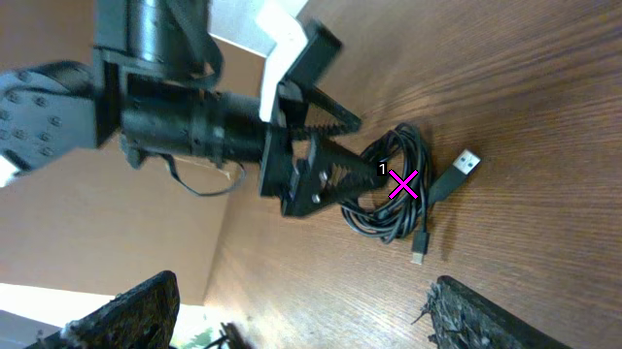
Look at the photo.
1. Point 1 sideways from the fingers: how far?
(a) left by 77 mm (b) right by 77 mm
b
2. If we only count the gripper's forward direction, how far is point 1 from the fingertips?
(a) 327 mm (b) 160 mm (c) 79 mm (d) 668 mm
b
